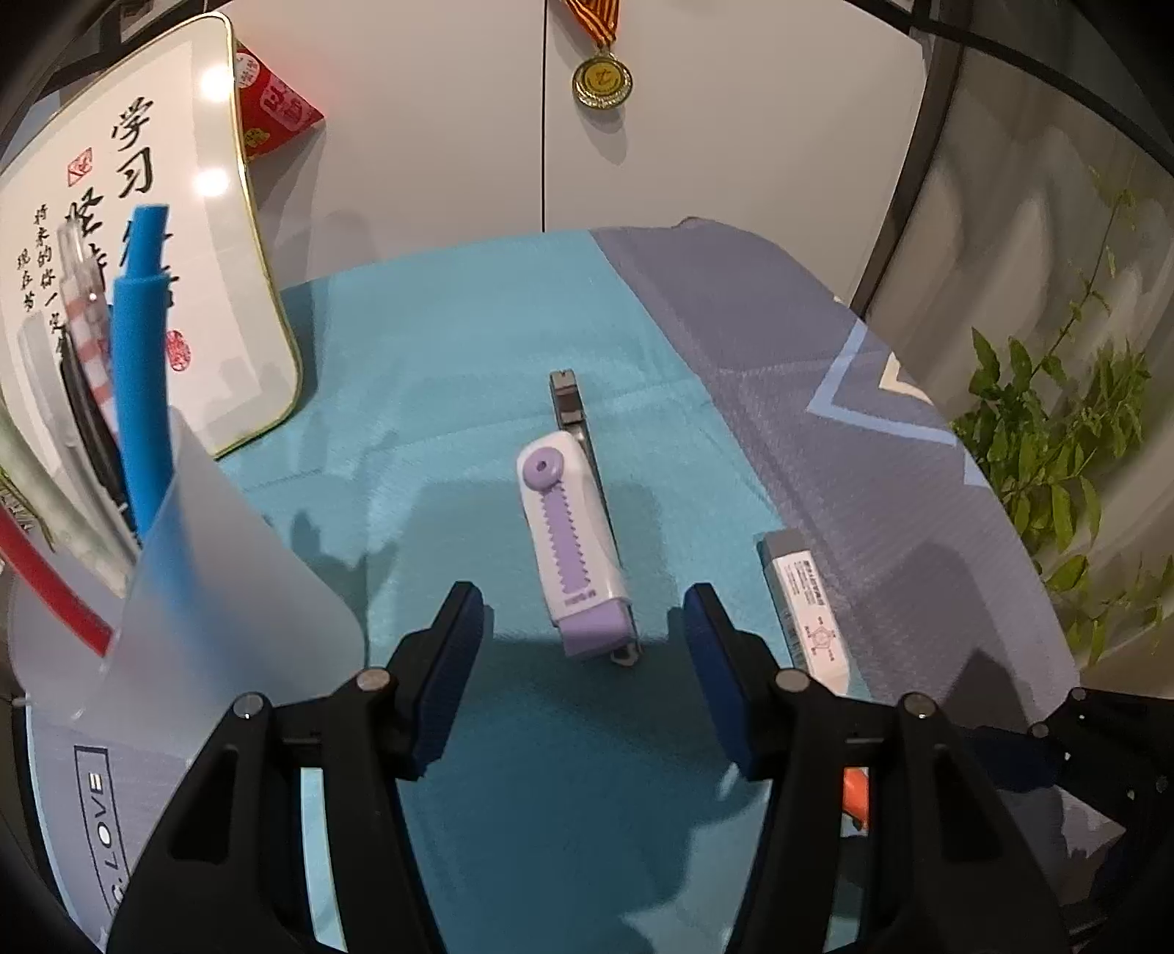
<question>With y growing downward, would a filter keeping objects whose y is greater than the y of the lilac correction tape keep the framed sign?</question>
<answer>no</answer>
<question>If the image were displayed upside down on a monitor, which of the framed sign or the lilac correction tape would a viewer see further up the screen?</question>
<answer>the lilac correction tape</answer>
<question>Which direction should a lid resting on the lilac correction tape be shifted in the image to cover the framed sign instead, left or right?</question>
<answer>left</answer>
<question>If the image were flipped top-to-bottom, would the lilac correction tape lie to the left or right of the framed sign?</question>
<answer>right</answer>
